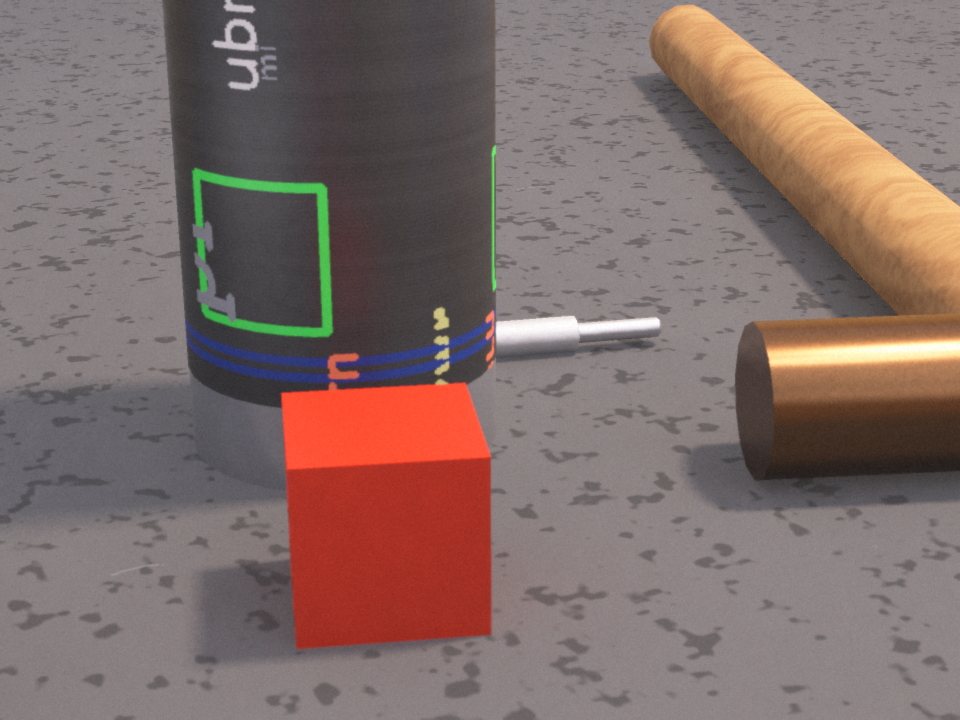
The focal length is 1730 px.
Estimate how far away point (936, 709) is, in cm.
22.6
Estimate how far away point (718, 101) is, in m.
0.497
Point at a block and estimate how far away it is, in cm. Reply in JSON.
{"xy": [387, 515], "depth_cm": 23.6}
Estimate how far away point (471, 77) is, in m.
0.277
